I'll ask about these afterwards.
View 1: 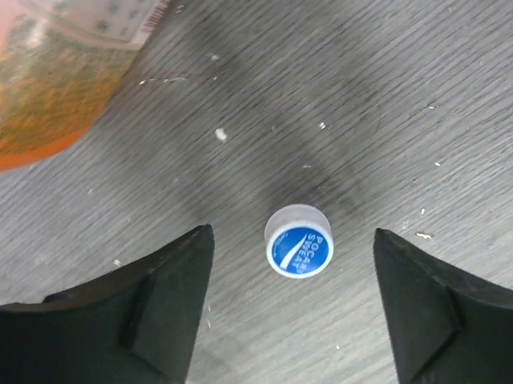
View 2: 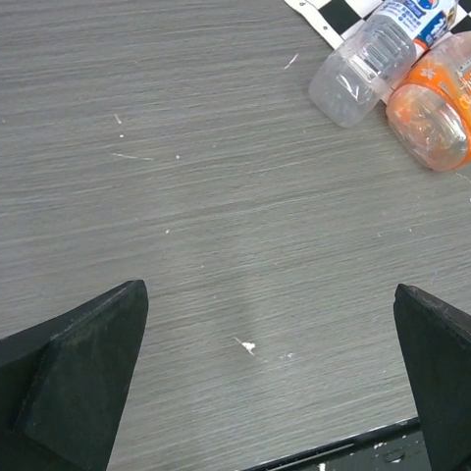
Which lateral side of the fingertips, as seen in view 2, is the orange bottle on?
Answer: right
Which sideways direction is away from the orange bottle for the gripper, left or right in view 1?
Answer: right
